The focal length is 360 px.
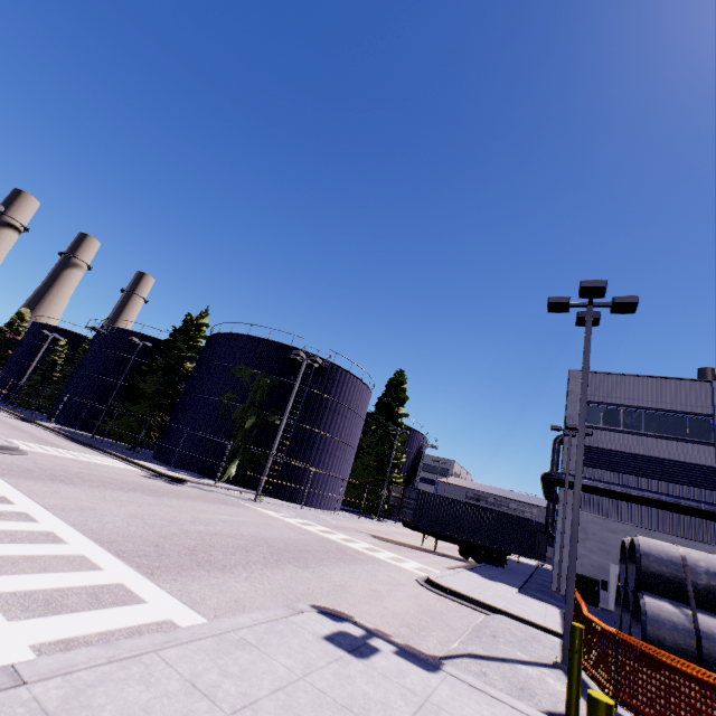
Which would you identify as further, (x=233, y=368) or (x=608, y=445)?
(x=233, y=368)

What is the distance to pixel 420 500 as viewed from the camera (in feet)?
81.4

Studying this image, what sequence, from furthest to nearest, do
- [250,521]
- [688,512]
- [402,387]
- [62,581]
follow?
[402,387], [688,512], [250,521], [62,581]

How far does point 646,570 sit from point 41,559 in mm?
16751

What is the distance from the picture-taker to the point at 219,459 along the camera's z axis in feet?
91.9

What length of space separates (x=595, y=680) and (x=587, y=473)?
19824 mm

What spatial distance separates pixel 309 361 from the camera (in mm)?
26188

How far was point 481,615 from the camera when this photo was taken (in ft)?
37.5

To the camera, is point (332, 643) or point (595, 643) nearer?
point (332, 643)

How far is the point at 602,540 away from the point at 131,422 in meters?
39.3

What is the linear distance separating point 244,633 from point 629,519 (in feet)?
85.4

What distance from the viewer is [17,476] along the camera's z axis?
11391mm

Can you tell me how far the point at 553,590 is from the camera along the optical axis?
22.3 meters

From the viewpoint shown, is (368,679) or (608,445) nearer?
(368,679)

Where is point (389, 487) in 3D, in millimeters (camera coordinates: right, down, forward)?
(3883, 15735, 43594)

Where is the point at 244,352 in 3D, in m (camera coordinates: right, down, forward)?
(-9.91, -0.44, 31.25)

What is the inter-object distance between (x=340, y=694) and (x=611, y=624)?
18.8 metres

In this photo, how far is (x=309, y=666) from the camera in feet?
15.6

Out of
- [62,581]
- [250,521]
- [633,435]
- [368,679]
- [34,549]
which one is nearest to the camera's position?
[368,679]

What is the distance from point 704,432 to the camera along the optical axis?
22.6 m

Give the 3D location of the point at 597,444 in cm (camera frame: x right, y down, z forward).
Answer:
(1655, 598, 2469)

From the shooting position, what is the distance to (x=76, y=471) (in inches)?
599

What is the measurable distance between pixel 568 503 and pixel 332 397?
63.4 ft
